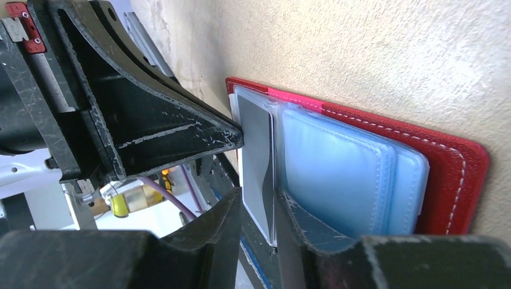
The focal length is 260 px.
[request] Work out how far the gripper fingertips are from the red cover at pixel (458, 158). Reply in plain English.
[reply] The gap from the gripper tips to the red cover is around 9.9 cm.
